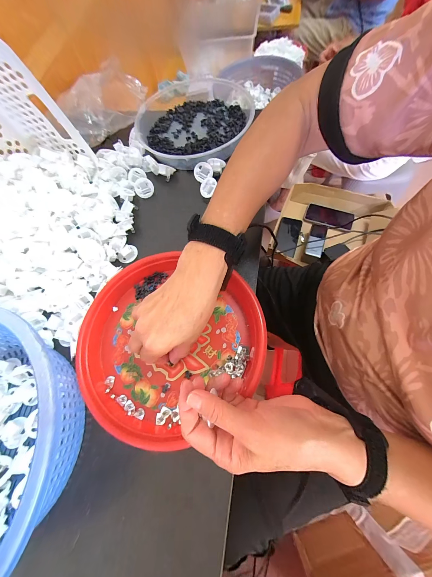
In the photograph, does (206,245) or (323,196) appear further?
(323,196)

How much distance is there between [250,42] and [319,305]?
1245mm

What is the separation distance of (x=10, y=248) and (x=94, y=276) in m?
0.14

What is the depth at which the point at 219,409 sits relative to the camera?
182mm

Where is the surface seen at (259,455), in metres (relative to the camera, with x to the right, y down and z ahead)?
(0.033, 0.128, 0.170)

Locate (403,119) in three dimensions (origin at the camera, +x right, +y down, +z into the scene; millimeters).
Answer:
(156, -141, 185)

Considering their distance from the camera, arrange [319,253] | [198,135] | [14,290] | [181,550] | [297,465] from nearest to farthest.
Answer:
[297,465]
[181,550]
[14,290]
[198,135]
[319,253]

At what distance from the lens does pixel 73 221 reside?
392 millimetres

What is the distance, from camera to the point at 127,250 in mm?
359

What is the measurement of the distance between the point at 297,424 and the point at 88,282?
0.33 metres

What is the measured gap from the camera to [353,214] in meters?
0.80

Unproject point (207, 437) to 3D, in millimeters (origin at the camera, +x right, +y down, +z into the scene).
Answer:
(-8, 128, 193)

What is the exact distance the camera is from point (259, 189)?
0.763 ft

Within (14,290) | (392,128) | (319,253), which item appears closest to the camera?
(392,128)

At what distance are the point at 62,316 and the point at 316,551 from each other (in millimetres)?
725

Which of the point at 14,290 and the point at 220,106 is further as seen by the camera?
the point at 220,106

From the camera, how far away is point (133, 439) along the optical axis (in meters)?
0.25

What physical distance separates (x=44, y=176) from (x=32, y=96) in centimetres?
11.1

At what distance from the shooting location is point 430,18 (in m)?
0.15

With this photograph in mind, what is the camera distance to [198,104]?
0.48 meters

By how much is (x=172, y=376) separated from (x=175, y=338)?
9.3 cm

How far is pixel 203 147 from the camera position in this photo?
0.44 metres

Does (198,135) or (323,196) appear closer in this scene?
(198,135)
